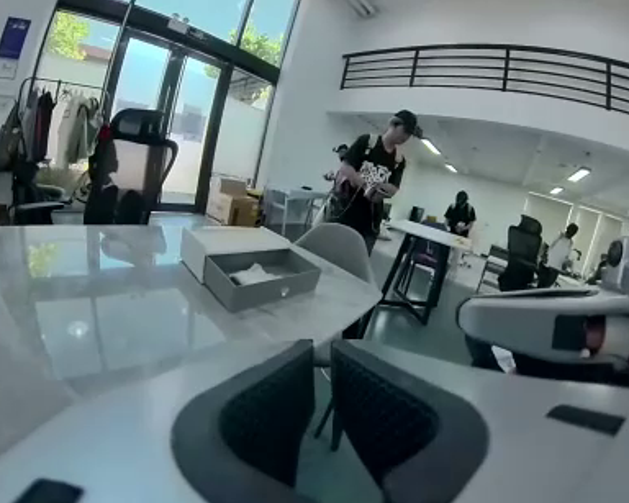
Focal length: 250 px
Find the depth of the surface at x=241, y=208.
Approximately 334.6 cm.

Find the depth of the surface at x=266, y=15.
Approximately 305.7 cm.

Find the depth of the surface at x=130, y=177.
Approximately 101.3 cm.

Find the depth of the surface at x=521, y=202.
Approximately 479.9 cm.

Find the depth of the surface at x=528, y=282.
Approximately 201.1 cm.

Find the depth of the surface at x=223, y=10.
Approximately 259.1 cm.

